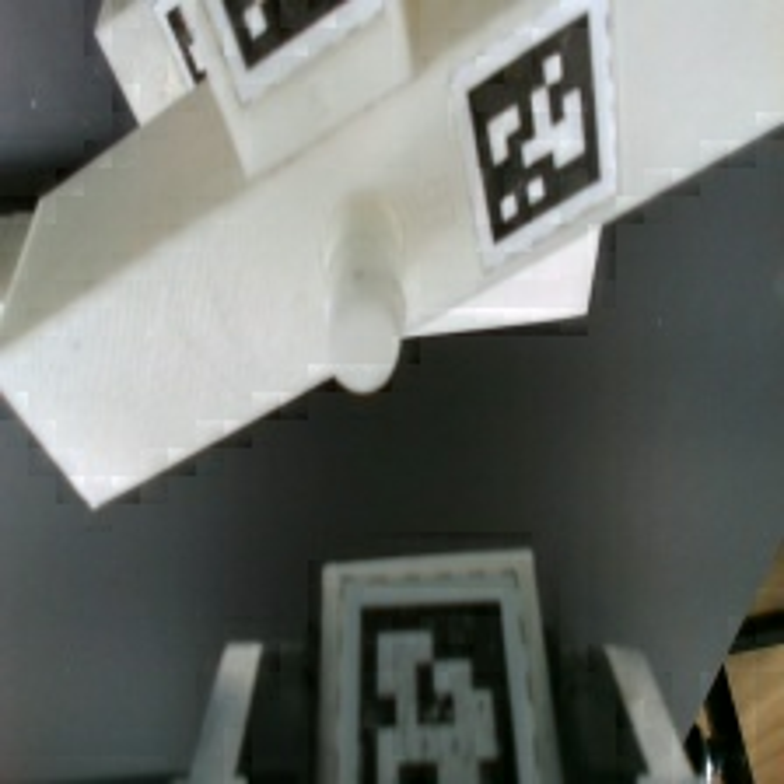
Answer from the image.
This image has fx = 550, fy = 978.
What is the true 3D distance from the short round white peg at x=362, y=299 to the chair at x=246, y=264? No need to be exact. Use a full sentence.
The distance separating the short round white peg at x=362, y=299 and the chair at x=246, y=264 is roughly 1 inch.

